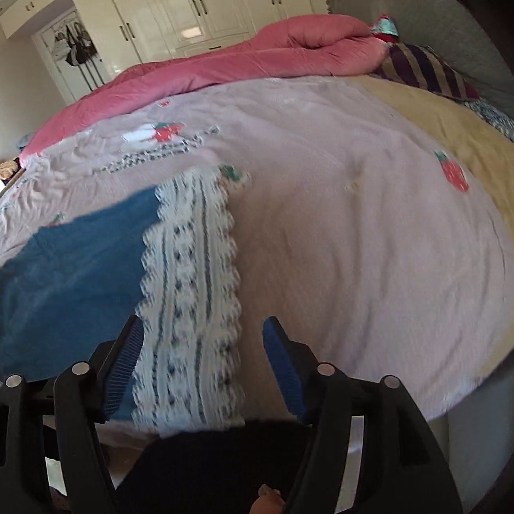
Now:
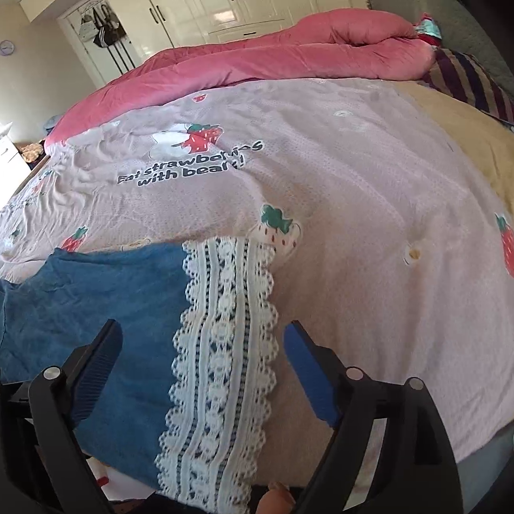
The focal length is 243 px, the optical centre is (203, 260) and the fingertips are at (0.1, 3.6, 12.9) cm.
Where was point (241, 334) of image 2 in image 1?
[201, 240]
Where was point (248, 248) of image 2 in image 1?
[206, 171]
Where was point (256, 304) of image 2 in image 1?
[213, 212]
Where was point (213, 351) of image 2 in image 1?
[178, 261]
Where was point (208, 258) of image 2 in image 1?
[175, 183]
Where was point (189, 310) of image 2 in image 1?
[151, 232]
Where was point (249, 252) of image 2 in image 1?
[206, 174]
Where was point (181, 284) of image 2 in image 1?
[149, 216]
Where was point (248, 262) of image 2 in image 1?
[205, 180]
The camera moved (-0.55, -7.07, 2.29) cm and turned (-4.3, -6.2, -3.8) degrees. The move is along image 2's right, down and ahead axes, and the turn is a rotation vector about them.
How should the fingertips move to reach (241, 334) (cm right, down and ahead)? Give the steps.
In image 1: (201, 240)
Lens distortion: small
Corrected for the turn = (201, 240) rotated by (4.3, 6.2, 3.8) degrees = (229, 222)
Shift in y = 222 - 334 = -112 px
Pixels from centre = 222 - 260 = -38 px
Depth = (focal length · move down - pixels from centre · move ahead) / shift = (243 · (-7.07) - (-38) · 2.29) / (-112) = (-1718.01 - (-87.02)) / (-112) = -1630.99 / (-112) = 14.6 cm
Right of the camera ≈ 2.4 cm
Down from the camera ≈ 4.7 cm
From the fingertips = (right, down, depth) - fingertips = (2.4, 4.7, 14.6) - (0.1, 3.6, 12.9) = (2.3, 1.1, 1.7) cm
Would closing now pinch that exact spot? maybe
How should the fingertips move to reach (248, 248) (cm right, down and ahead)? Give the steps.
In image 1: (206, 171)
Lens distortion: small
Corrected for the turn = (206, 171) rotated by (4.3, 6.2, 3.8) degrees = (240, 150)
Shift in y = 150 - 248 = -98 px
Pixels from centre = 150 - 260 = -110 px
Depth = (focal length · move down - pixels from centre · move ahead) / shift = (243 · (-7.07) - (-110) · 2.29) / (-98) = (-1718.01 - (-251.9)) / (-98) = -1466.11 / (-98) = 15.0 cm
Right of the camera = (x - centre x) · depth / focal length = (248 - 203) · 15.0 / 243 = 2.8 cm
Down from the camera = (y - centre y) · depth / focal length = (248 - 260) · 15.0 / 243 = -0.7 cm
From the fingertips = (right, down, depth) - fingertips = (2.8, -0.7, 15.0) - (0.1, 3.6, 12.9) = (2.7, -4.3, 2.1) cm
Would closing now pinch that exact spot? no
